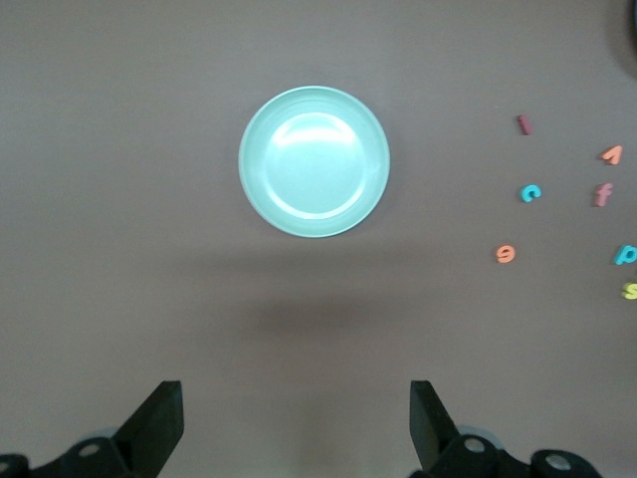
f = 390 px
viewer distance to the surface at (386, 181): 54 centimeters.
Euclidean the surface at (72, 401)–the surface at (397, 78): 67 centimeters.
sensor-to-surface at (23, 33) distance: 49 centimeters.
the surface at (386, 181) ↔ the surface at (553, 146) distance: 24 centimeters.
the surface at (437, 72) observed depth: 52 centimeters.
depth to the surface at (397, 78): 52 centimeters.
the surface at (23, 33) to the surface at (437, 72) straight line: 54 centimeters.
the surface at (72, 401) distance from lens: 58 centimeters.
